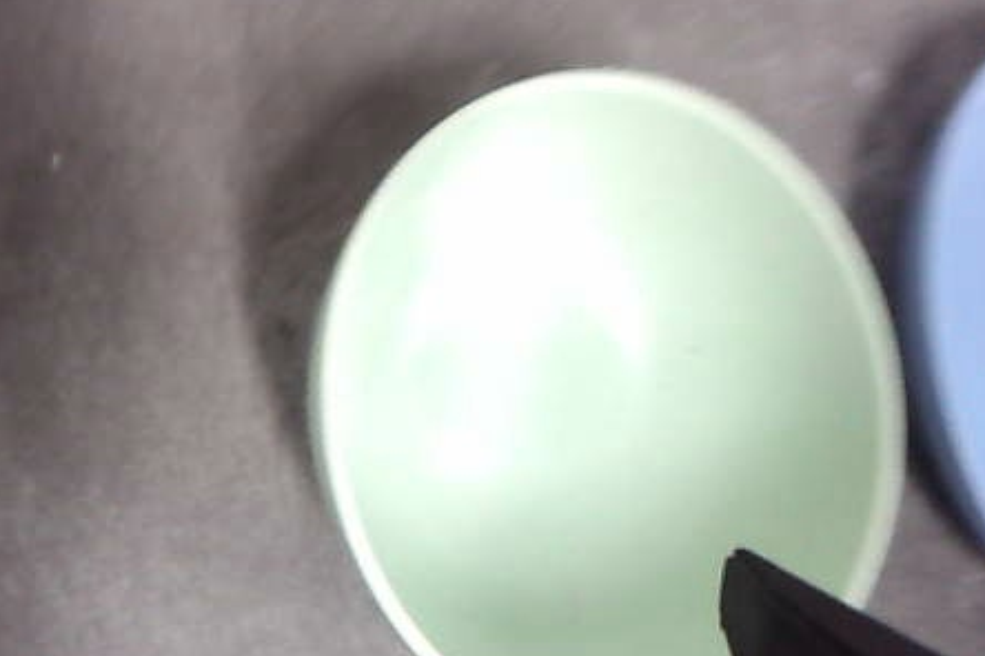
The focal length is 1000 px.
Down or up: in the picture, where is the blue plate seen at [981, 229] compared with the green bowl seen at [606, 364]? up
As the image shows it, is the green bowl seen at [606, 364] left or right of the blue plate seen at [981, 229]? left
